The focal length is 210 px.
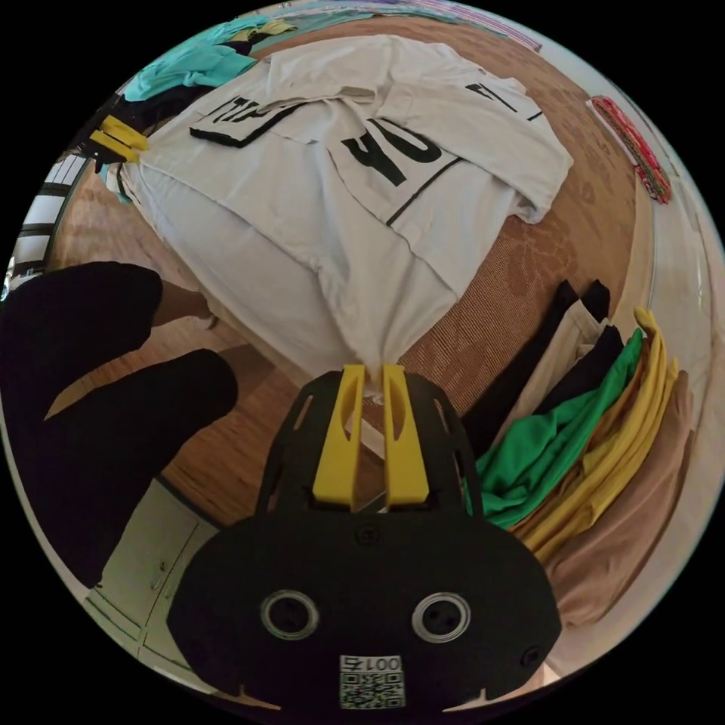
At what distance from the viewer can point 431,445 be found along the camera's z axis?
7.4cm

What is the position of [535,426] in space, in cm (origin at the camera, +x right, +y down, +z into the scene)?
(17.8, 5.6, 17.5)

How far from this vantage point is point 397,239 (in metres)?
0.175

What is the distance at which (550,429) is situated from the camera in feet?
0.537

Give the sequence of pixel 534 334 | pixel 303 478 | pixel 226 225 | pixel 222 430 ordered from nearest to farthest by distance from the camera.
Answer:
pixel 303 478
pixel 226 225
pixel 534 334
pixel 222 430

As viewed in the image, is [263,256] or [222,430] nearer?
[263,256]

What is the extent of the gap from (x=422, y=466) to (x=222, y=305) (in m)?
0.232

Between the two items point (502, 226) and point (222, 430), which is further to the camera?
point (222, 430)

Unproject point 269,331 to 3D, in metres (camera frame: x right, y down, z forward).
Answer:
(-0.095, -0.040, 0.195)

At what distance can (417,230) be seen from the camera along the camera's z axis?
0.174 meters

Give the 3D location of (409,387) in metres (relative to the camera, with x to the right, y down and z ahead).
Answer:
(0.021, 0.007, 0.100)

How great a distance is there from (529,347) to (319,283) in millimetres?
253

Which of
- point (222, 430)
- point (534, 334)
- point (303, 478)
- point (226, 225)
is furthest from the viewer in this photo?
point (222, 430)

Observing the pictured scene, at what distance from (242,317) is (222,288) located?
3.8 cm

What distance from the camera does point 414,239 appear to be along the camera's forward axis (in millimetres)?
175

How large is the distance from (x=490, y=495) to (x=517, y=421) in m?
0.082

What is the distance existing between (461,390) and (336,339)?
5.88 inches

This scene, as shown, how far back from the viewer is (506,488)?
0.170m

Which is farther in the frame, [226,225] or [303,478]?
[226,225]

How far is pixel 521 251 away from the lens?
0.193m

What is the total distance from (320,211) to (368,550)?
8.99 inches

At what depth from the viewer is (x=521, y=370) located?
8.50 inches

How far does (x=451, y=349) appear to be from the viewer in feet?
0.709
